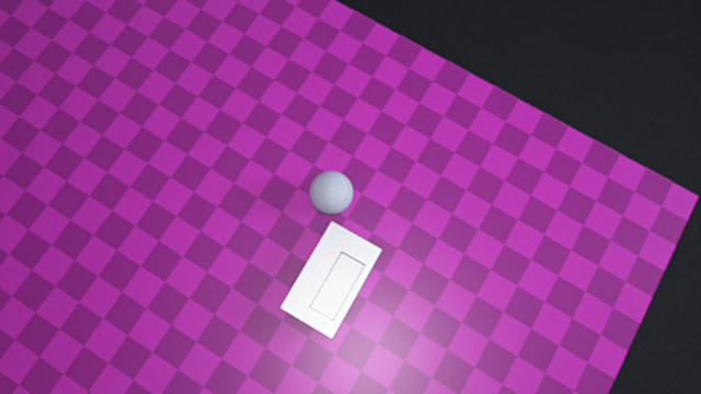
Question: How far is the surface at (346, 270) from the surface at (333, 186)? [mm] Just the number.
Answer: 71

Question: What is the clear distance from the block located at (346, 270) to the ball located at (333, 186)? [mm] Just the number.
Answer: 6

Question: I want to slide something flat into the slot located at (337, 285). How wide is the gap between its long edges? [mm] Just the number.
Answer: 23

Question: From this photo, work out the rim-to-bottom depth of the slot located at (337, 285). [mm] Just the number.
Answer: 11

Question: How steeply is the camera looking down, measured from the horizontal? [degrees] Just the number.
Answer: 76

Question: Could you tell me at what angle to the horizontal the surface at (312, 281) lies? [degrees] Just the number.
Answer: 0

